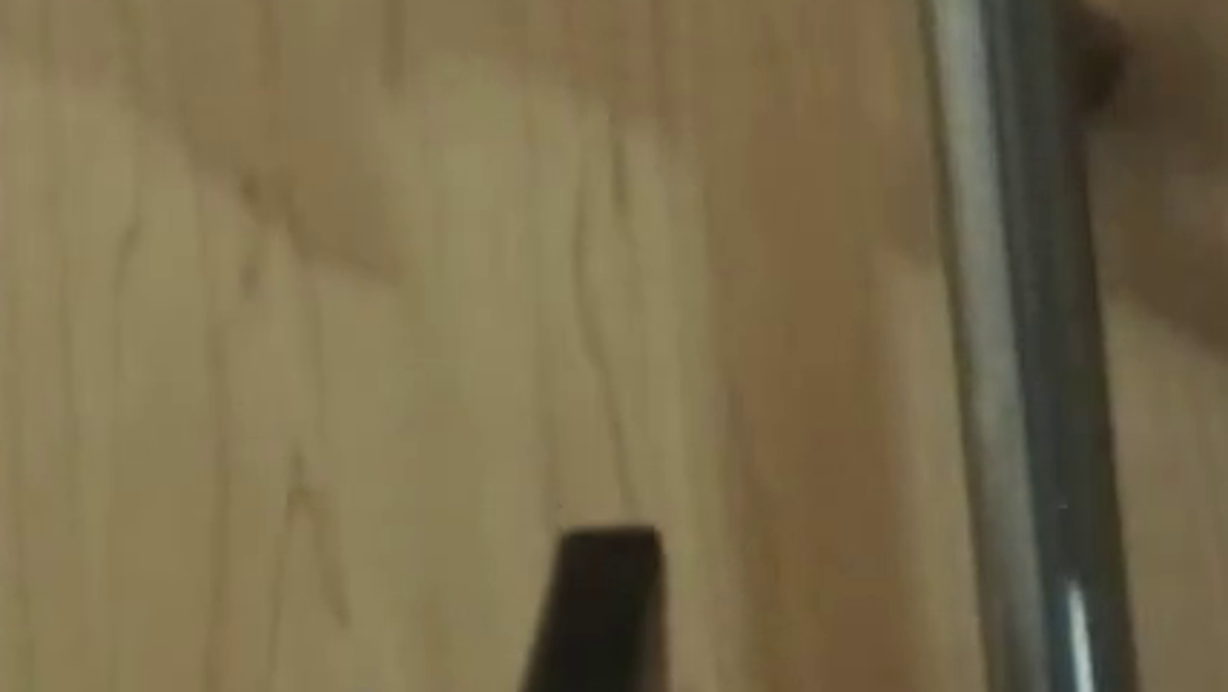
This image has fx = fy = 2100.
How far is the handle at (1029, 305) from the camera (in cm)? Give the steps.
True span ≈ 1.1 cm
Opposite edges: (952, 313), (1097, 299)
Span in pixels = √((1097 - 952)² + (313 - 299)²) = 146 px
Distance = focal length · true span / span in pixels = 2100 · 1.1 / 146 = 15.8 cm
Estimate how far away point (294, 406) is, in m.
0.22
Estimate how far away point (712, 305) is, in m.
0.21
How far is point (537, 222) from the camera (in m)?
0.21
